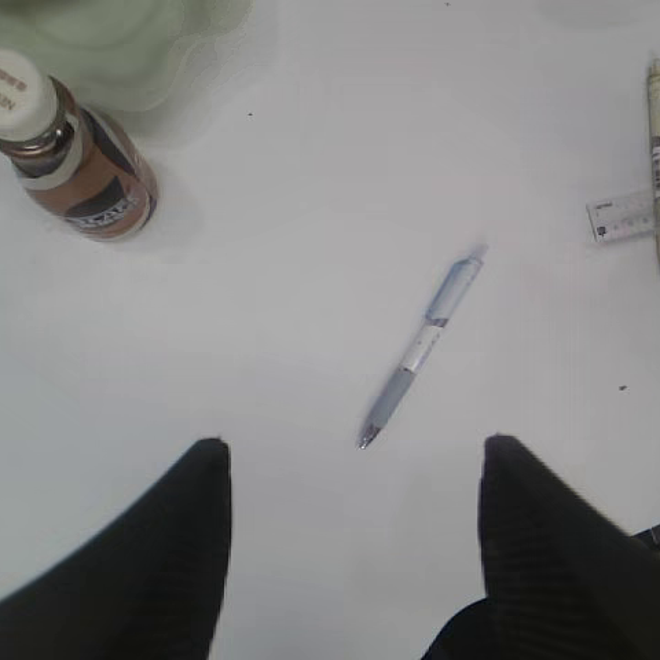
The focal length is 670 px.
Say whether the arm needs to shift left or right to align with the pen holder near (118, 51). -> Left.
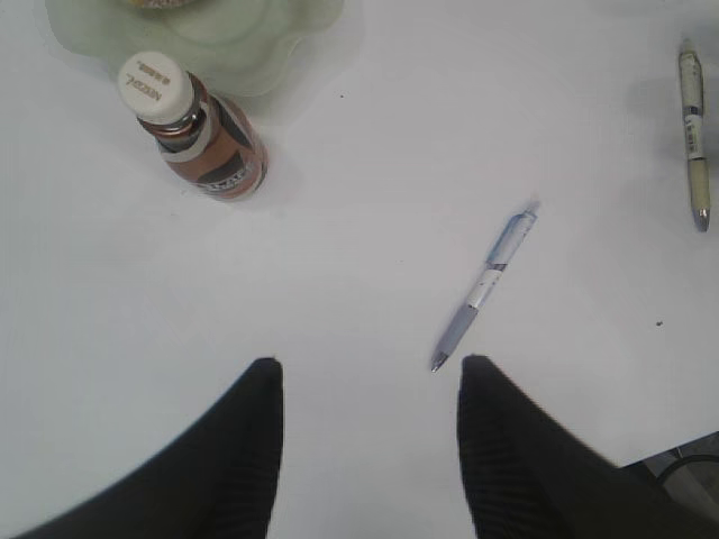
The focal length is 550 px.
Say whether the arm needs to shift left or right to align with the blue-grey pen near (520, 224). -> Right.
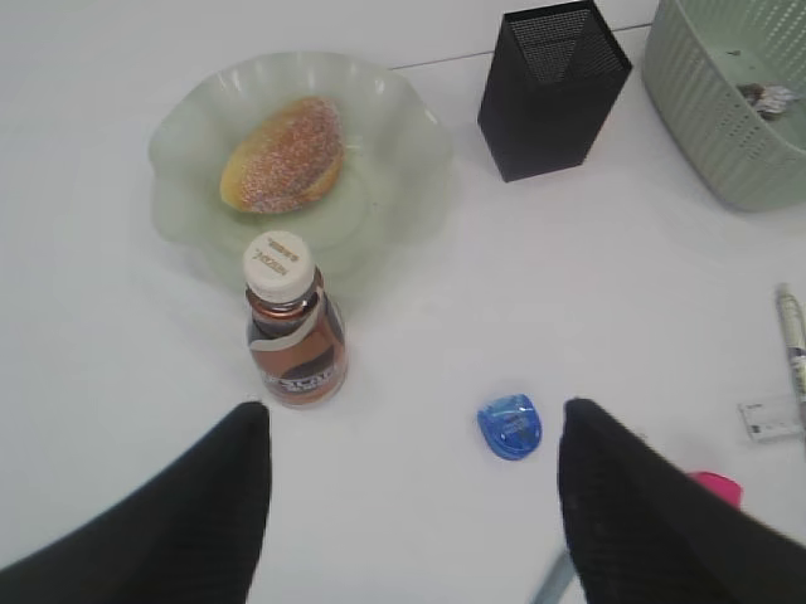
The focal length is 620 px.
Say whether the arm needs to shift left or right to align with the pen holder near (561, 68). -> Right.
